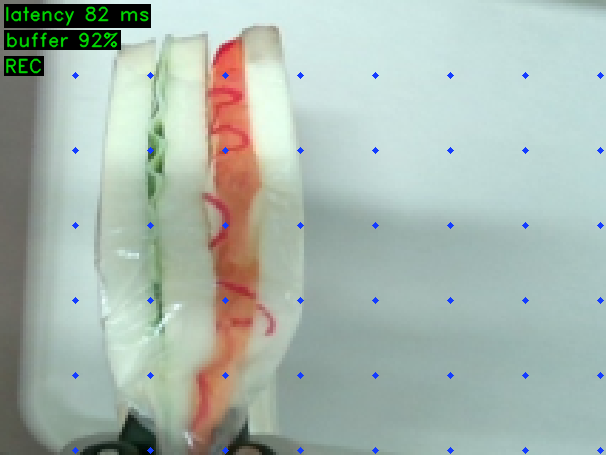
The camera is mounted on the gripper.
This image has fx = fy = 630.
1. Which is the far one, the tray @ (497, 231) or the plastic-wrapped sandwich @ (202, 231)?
The tray sits farther back.
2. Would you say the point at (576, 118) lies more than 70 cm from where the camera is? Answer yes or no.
No.
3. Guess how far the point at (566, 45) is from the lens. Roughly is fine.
Its depth is about 30 cm.
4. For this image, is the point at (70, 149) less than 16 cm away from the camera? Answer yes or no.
No.
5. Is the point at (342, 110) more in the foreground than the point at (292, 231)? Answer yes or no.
No.
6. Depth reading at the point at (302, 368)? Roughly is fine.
The depth is 33 cm.
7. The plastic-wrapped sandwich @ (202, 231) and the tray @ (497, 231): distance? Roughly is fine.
Around 23 cm.
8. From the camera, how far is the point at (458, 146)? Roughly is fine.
It's roughly 31 cm from the lens.
